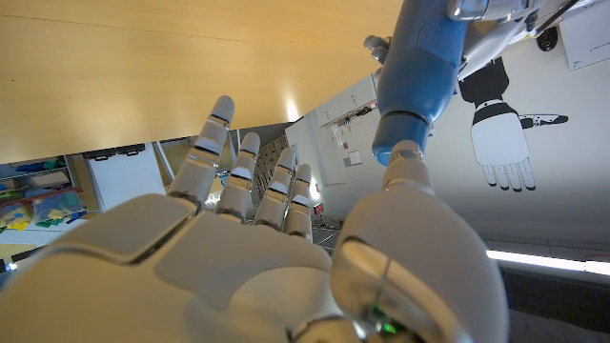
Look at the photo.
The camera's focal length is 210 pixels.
Query: how about pixel (496,82), is it farther than 20 feet from the camera
Result: No.
Query: the depth at pixel (521,154) in feet?
Result: Roughly 9 feet.
Query: Depth of pixel (171,68) from the viewer in feet?
Result: It's 2 feet away.
Query: whats closer to the camera pixel (315,56) or pixel (83,29)
Result: That's pixel (83,29).
Query: Checking: how far is pixel (522,185) from my camera right now in feet?
Result: The camera is 10 feet from pixel (522,185).
Query: What's the depth to pixel (546,100) in feet?
Result: 8 feet or so.
